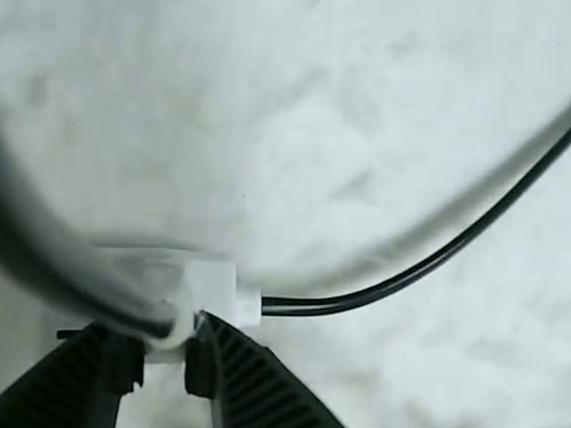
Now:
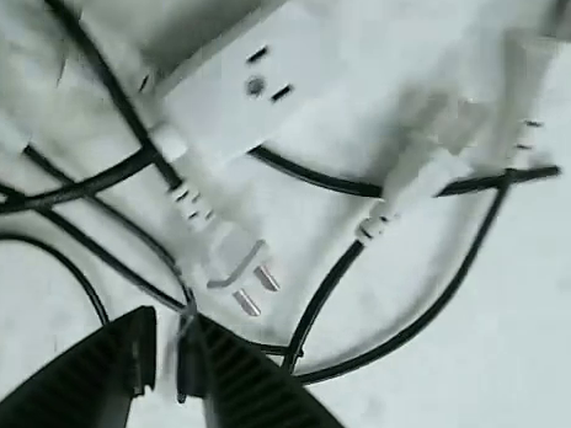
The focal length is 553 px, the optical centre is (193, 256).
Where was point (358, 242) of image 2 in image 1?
out of view
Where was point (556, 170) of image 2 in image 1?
out of view
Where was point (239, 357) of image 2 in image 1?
on the gripper
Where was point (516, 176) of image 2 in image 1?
out of view
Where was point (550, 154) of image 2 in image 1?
out of view
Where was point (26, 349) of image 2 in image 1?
out of view
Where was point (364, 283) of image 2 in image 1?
out of view
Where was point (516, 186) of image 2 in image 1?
out of view
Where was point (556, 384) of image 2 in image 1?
out of view
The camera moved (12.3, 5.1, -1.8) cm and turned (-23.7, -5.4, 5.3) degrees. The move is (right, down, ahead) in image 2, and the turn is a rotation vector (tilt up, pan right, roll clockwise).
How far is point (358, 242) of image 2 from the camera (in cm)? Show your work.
In image 1: out of view, so can't triangulate
Depth ≈ 18.9 cm
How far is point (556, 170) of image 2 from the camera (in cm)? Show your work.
In image 1: out of view, so can't triangulate
Depth ≈ 18.2 cm
